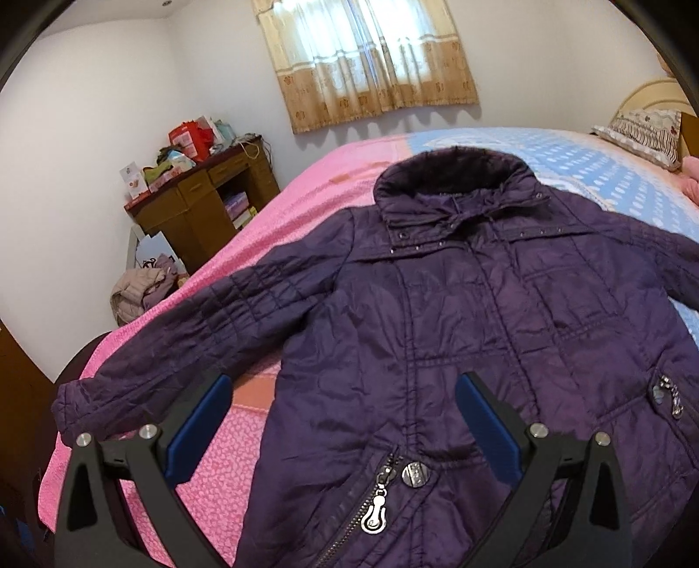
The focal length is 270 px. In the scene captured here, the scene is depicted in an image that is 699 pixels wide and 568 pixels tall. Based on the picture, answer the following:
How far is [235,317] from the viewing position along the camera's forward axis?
236mm

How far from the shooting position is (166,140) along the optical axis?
57.36 inches

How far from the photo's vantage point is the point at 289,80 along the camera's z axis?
4.892 ft

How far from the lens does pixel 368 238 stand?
30.6 centimetres

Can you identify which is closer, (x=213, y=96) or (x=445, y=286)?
(x=445, y=286)

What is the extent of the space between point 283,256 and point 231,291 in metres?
0.07

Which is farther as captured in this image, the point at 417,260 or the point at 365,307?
the point at 417,260

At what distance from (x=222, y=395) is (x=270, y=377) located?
0.401 feet

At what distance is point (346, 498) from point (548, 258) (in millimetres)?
266

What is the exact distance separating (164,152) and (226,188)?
1.891 ft

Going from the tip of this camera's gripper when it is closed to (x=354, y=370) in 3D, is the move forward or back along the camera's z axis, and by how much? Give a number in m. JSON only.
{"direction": "forward", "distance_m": 0.050}

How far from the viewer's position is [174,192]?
1.16 meters

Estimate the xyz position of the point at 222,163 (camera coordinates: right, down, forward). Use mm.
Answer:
(-783, -901, 1491)

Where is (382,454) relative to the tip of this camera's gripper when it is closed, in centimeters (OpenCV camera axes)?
(2.2, 5.1, 0.2)

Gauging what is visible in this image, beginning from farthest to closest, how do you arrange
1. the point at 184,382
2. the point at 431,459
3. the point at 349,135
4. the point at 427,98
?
the point at 349,135, the point at 427,98, the point at 184,382, the point at 431,459

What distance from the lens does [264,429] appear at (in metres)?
0.16

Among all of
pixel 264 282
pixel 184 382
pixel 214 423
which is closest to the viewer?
pixel 214 423

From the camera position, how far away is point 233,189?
178.9cm

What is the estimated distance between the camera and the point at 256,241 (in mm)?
391

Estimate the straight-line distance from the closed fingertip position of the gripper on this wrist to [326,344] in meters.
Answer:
0.07

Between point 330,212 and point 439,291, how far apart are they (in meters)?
0.29

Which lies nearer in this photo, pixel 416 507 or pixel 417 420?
pixel 416 507

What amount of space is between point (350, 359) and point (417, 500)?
0.348 feet

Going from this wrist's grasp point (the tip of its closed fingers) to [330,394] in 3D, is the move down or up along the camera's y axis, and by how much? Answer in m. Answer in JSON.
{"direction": "down", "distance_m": 0.027}

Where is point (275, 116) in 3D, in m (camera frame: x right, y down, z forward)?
(-0.529, -1.465, 1.744)

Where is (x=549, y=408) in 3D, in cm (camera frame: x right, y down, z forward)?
(12.1, 6.3, 11.4)

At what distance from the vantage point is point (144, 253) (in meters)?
1.34
